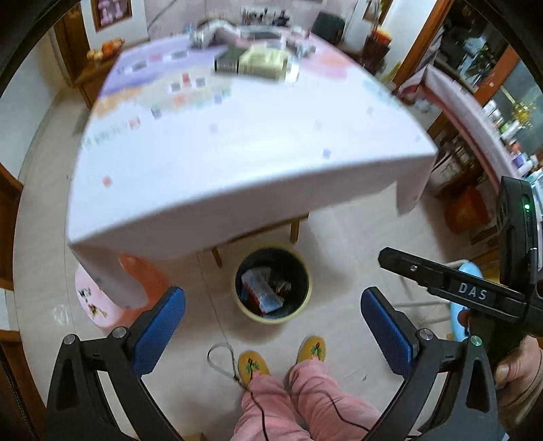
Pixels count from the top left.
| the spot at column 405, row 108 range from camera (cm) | 164.9 |
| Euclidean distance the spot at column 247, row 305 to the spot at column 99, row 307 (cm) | 51.9 |
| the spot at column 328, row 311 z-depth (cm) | 82.1 |
